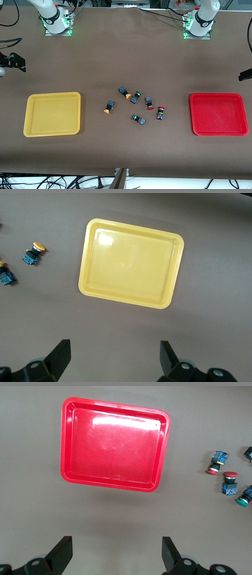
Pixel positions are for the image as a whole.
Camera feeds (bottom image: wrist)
Q1. Left or right of the claw is the red tray located at [114, 445]?
A1. left

Q2. What distance is the red tray located at [114, 445] from the camera at, in centimeters? Leave out the unit.
A2. 50.8

